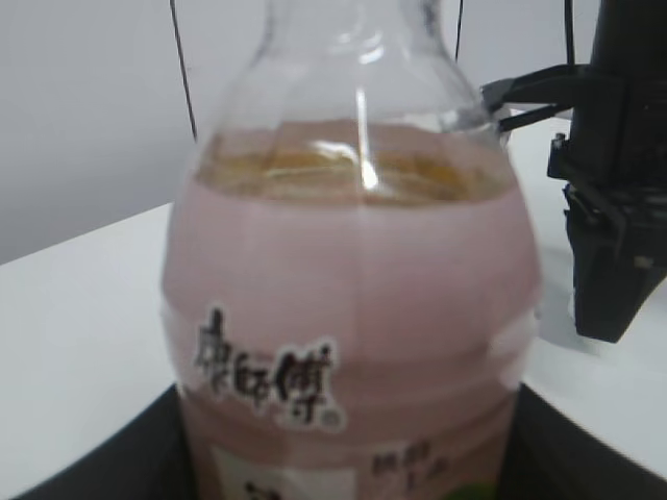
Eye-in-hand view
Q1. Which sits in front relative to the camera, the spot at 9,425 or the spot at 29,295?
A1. the spot at 9,425

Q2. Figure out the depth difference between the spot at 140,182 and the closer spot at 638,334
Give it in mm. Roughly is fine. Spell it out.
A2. two hundred thirty-five millimetres

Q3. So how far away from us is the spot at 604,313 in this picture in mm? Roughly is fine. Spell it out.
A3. two hundred sixty-one millimetres

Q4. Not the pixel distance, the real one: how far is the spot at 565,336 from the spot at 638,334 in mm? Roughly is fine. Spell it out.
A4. forty-two millimetres

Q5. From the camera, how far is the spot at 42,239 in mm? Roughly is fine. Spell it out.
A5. four hundred ninety-one millimetres

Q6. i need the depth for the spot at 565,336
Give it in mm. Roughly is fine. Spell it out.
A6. three hundred three millimetres

